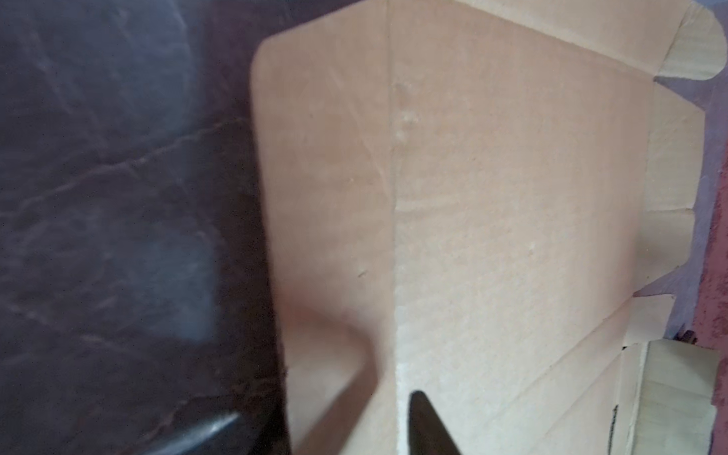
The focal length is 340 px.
### quick q: the paper box at x=500, y=181 under 4in from the cam?
no

### Can you measure the point at x=531, y=131 to the paper box at x=500, y=181? (Unit: inches)
1.2

### Please give distance of the point at x=352, y=395 from the point at x=87, y=449. (Unit: inches)
2.5

### Is the point at x=531, y=131 nearer the camera than the point at x=189, y=173, or is it the reverse?
point at x=189, y=173

### distance camera the point at x=87, y=449
(Unit: inches)
2.7

### Depth of the point at x=443, y=337 from the viewer? (Unit: inches)
5.0

### From this vantage point, how far off is the point at x=459, y=420? (Unit: inches)
5.7

